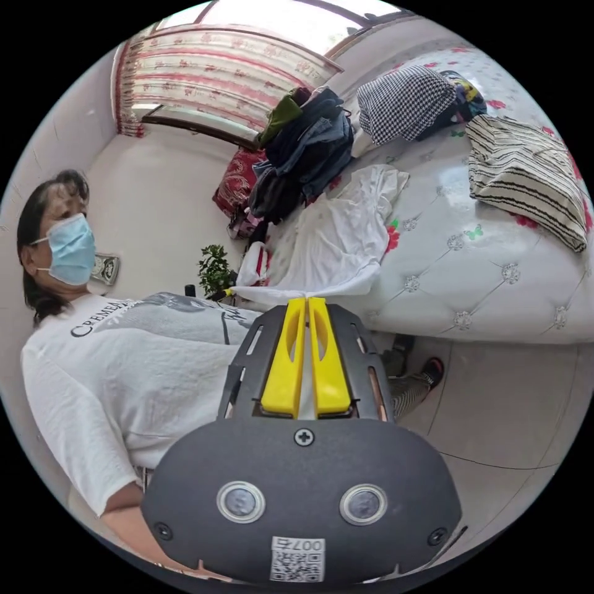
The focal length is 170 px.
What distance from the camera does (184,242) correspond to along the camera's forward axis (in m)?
1.575

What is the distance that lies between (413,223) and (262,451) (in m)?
0.461

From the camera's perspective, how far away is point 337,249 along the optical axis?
21.19 inches

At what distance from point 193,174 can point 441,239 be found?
247.5 cm

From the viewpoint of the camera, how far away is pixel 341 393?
6.1 centimetres

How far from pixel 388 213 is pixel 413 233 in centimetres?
10.0

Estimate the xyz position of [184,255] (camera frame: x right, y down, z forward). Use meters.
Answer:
(-1.204, -0.494, 1.577)

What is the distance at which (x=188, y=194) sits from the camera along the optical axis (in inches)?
61.10

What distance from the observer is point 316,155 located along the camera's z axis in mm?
562

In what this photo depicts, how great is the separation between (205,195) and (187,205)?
0.807 feet

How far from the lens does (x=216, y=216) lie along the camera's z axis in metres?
1.765

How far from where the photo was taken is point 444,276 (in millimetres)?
250

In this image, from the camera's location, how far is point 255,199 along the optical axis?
95.4cm

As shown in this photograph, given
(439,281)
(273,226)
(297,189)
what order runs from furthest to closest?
(273,226) → (297,189) → (439,281)

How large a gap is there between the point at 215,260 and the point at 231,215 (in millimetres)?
802

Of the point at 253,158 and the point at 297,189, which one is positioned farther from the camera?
the point at 253,158

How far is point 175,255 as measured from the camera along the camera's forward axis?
5.008 ft

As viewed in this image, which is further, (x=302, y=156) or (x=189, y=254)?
(x=189, y=254)

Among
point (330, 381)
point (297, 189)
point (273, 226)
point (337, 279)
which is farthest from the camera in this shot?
point (273, 226)

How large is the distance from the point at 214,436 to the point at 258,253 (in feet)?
3.934

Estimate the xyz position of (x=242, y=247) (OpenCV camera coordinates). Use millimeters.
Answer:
(-649, -642, 1926)

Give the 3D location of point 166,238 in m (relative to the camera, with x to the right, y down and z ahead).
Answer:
(-1.388, -0.677, 1.462)

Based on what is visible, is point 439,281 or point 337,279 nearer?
point 439,281
